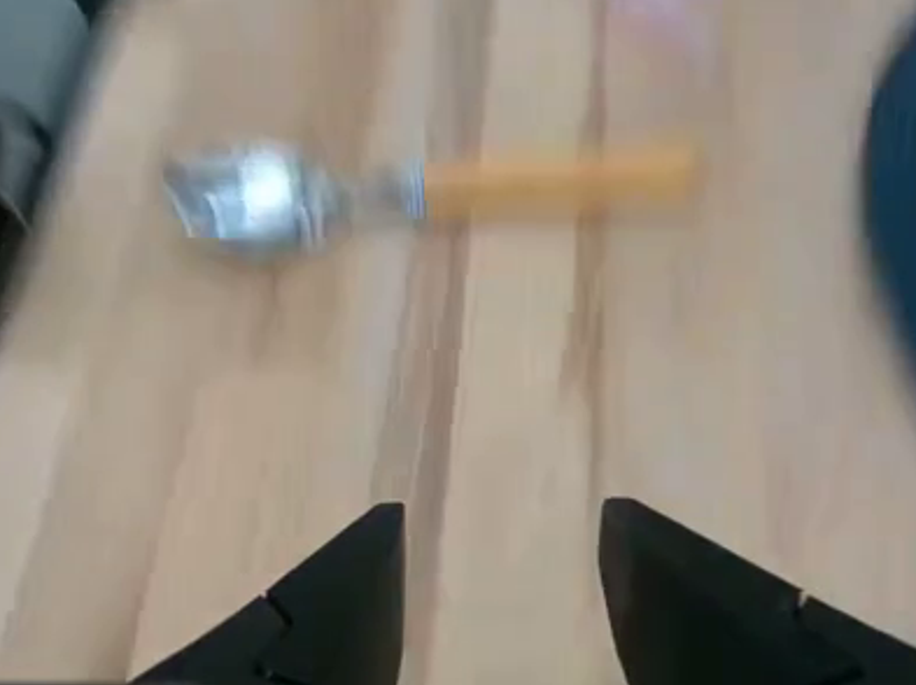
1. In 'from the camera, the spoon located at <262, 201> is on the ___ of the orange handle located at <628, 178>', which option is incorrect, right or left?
right
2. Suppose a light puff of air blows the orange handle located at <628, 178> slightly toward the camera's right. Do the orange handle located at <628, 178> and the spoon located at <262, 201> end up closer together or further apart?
further apart
